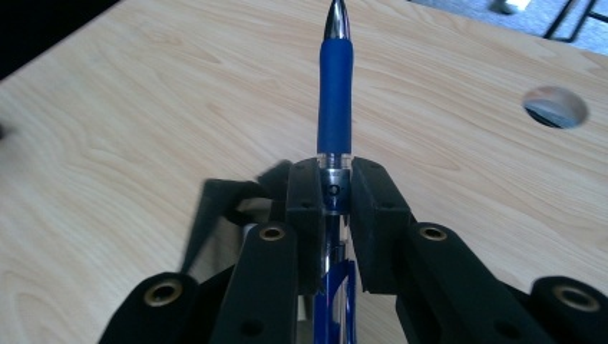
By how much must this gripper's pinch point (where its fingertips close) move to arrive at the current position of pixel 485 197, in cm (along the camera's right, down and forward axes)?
(13.1, 1.3, 12.6)

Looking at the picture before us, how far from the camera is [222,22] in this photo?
1.309 feet

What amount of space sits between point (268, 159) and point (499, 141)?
7.81 inches

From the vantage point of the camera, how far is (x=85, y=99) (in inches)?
14.02

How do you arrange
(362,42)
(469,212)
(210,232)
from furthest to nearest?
(362,42)
(469,212)
(210,232)

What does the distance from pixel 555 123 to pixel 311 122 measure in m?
0.211

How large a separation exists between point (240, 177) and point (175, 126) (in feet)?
0.323

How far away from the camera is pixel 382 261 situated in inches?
2.97

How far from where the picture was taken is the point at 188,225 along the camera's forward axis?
25.8 cm

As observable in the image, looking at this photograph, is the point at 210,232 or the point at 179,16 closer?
the point at 210,232

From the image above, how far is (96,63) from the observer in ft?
1.273

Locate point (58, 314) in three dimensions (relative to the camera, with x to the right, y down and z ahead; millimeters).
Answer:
(-186, 108, 234)

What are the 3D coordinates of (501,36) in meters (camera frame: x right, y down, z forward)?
(0.206, -0.141, 0.323)

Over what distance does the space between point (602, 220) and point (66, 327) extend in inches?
15.56

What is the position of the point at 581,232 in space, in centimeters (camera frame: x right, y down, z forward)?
(19.5, 4.3, 21.7)

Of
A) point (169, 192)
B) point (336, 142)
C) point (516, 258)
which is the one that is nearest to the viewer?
point (336, 142)

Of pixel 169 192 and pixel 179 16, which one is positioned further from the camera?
pixel 179 16

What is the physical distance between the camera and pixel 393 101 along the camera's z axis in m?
0.297

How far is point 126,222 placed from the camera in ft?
0.875

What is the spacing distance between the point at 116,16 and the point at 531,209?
54.3 centimetres

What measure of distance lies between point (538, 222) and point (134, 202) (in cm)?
32.5

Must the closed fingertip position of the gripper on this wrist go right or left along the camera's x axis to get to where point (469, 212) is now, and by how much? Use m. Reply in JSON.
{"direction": "right", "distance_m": 0.116}

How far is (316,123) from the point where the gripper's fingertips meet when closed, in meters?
0.190

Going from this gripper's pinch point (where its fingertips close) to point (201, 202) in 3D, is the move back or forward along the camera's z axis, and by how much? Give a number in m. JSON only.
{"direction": "forward", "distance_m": 0.085}

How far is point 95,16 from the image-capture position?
467 millimetres

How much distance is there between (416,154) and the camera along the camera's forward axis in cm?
26.5

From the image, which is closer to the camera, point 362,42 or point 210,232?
point 210,232
